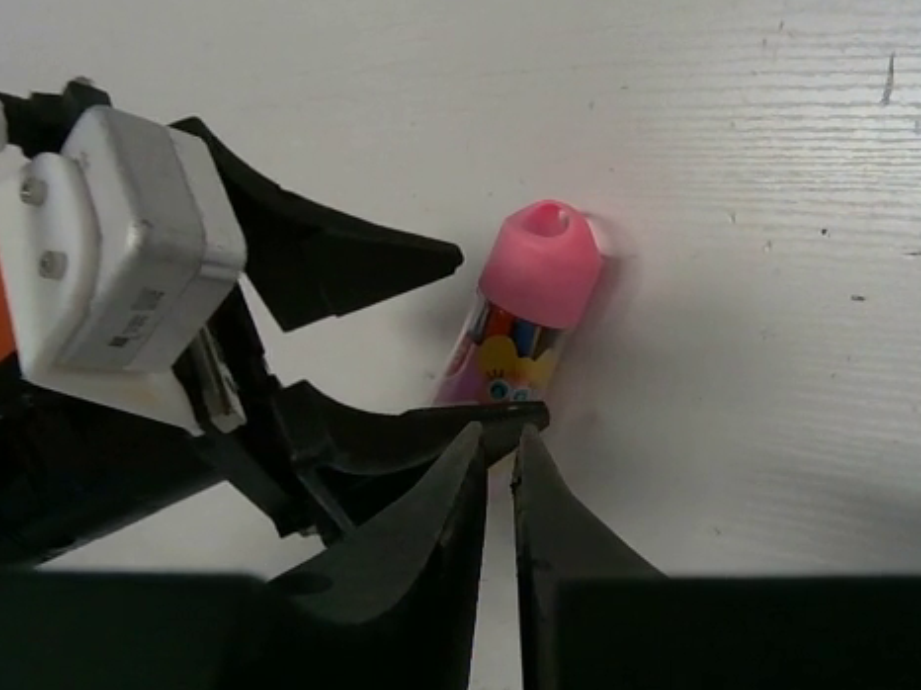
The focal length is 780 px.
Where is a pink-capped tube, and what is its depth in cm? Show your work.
Location: (540, 273)
Edges: (479, 295), (570, 330)
Size in the image = √((570 − 479)² + (330 − 295)²) = 97 px
True size ≈ 3.7 cm
Depth = focal length × true size / size in the image = 780 × 3.7 / 97 = 29.8 cm
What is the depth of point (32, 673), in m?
0.031
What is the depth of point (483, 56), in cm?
33.8
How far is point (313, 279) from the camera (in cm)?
28.7
